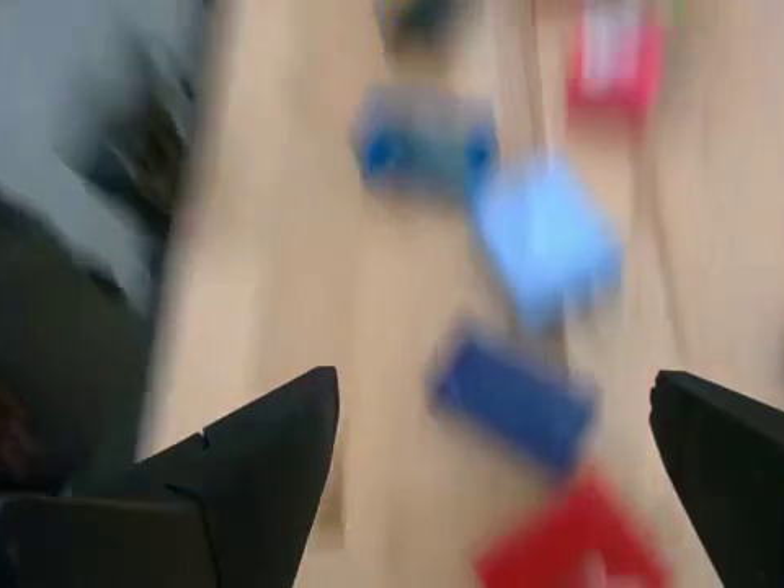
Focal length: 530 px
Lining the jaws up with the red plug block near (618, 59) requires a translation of 65 millimetres to the right and 72 millimetres up.
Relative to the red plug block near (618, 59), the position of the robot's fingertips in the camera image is lower.
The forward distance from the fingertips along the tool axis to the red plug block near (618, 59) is 150 millimetres.
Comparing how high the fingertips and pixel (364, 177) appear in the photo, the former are lower.
